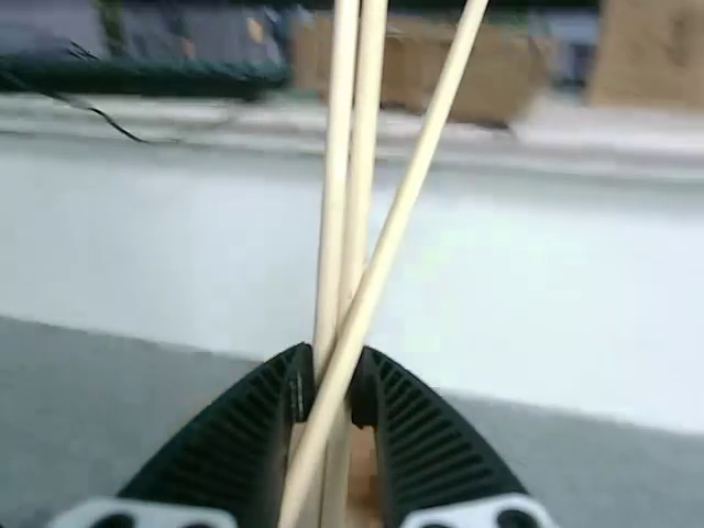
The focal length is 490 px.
I'd like the distance from the camera to the point at (219,196).
Answer: Around 46 cm.
Depth reading at the point at (395,288)?
Answer: Around 46 cm.
What is the depth value of the point at (571,81)?
Answer: Around 49 cm.
